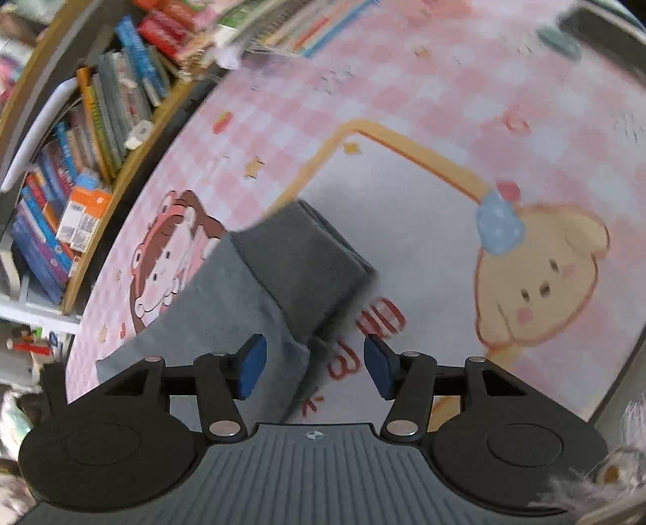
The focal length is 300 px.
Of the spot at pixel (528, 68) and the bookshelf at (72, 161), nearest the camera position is the spot at pixel (528, 68).
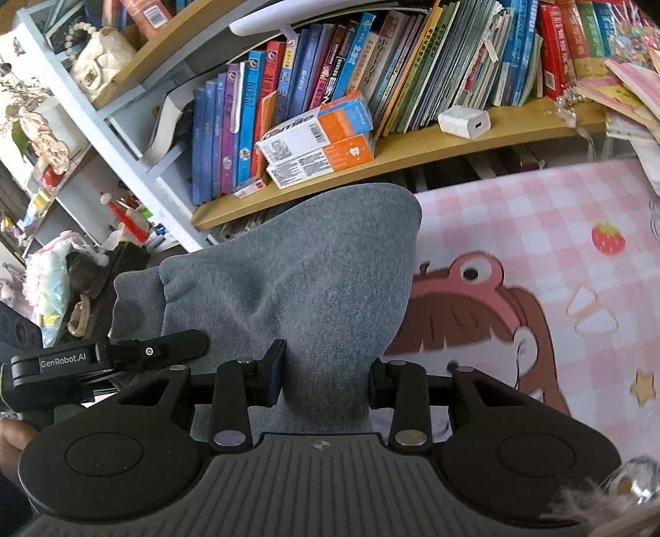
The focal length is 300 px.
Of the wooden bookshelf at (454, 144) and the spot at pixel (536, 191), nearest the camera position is the spot at pixel (536, 191).
